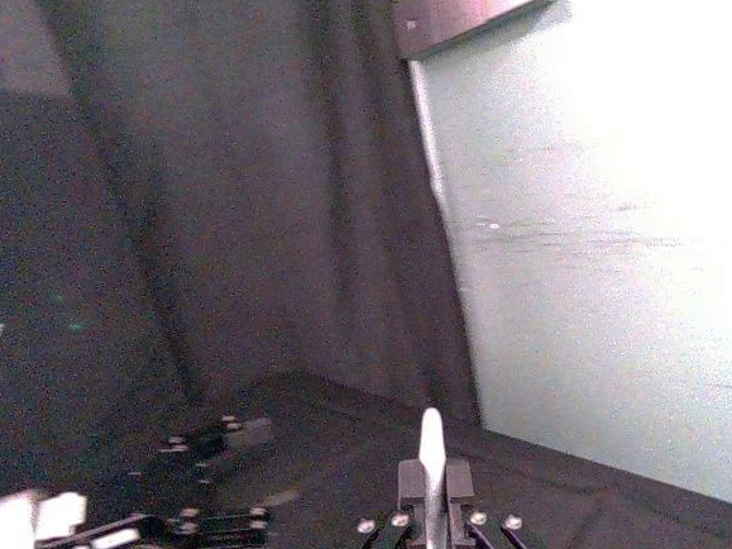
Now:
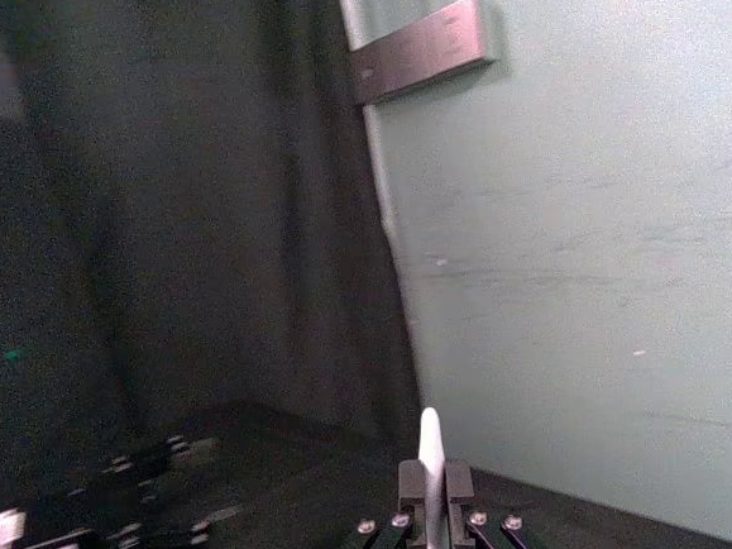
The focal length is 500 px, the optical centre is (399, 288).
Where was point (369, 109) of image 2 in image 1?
[416, 63]
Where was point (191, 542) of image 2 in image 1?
[250, 526]
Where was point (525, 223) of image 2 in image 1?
[585, 181]
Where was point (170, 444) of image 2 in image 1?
[224, 423]
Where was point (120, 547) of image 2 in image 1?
[180, 530]
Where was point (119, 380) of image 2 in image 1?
[174, 351]
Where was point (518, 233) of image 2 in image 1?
[578, 192]
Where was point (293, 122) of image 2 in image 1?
[336, 83]
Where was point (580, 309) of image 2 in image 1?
[647, 273]
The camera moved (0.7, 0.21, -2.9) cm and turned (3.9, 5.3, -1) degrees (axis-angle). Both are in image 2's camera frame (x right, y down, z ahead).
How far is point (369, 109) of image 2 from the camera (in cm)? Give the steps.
Match in image 1: (416, 63)
Lens distortion: small
Without the rotation = (416, 63) rotated by (-3.9, -5.3, 1) degrees = (373, 103)
Shift in y = 103 - 109 = -6 px, too small to triangulate
Estimated depth ≈ 89.7 cm
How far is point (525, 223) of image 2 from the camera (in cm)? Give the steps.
Match in image 1: (585, 181)
Lens distortion: small
Without the rotation = (585, 181) rotated by (-3.9, -5.3, 1) degrees = (534, 221)
Shift in x = 534 - 525 = 9 px, too small to triangulate
Estimated depth ≈ 76.3 cm
